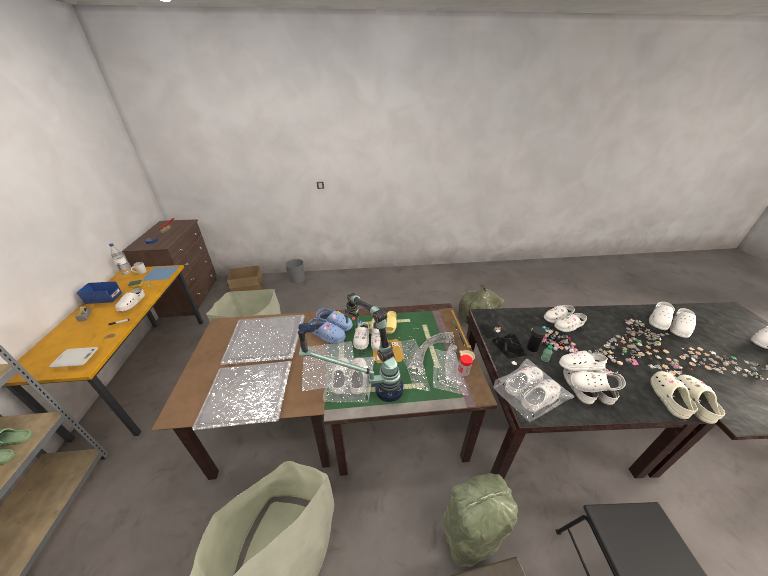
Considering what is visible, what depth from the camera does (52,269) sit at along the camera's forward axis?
95.95 inches

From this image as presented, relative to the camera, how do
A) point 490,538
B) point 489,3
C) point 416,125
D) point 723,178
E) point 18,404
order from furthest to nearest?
1. point 723,178
2. point 416,125
3. point 489,3
4. point 18,404
5. point 490,538

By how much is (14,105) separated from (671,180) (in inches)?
276.31

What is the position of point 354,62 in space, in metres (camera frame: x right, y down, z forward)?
(-0.306, -2.337, 3.199)

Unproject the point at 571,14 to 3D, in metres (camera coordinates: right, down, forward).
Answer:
(1.918, -2.798, 3.157)

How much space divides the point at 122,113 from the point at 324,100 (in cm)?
211.4

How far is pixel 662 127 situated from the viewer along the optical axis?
12.779ft

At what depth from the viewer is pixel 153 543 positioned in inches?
75.46

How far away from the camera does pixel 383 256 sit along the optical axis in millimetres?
4542

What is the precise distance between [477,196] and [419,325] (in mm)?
2500

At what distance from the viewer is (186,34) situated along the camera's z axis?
2.944 m

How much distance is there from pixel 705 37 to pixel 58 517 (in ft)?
23.440

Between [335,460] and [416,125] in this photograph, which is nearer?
[335,460]

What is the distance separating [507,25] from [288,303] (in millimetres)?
3871

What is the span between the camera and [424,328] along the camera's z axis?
2.420 metres

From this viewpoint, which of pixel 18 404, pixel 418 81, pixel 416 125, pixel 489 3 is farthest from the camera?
pixel 416 125

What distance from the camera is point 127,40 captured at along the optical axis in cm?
292.6

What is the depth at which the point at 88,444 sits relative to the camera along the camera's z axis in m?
2.428

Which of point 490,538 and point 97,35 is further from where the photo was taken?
point 97,35

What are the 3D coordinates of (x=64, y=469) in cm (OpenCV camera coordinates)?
(-225.7, 128.2, 218.0)

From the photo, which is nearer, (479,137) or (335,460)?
(335,460)

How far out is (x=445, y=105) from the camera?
3508 mm

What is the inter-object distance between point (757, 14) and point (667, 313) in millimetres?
3658
